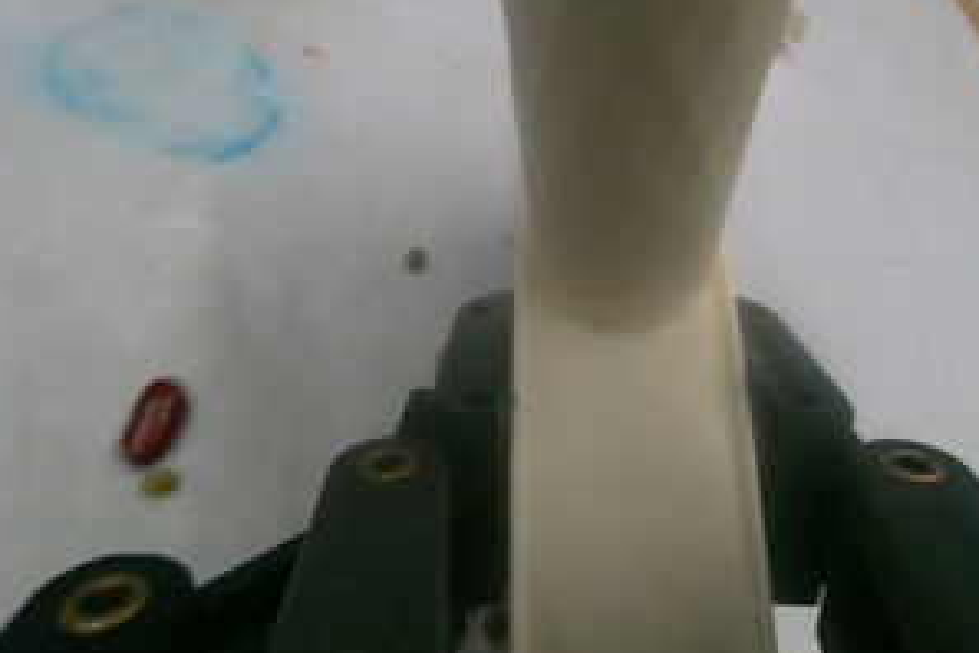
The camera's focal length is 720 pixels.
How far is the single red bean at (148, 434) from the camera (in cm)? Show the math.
Physical size ≈ 1.5 cm
Edges: (134, 464), (174, 384)
Size in the image = √((174 - 134)² + (464 - 384)²) = 89 px
Distance from the camera = focal length × physical size / size in the image = 720 × 1.5 / 89 = 12.1 cm
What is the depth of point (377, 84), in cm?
19.1
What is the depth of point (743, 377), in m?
0.087
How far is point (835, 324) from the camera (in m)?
0.219
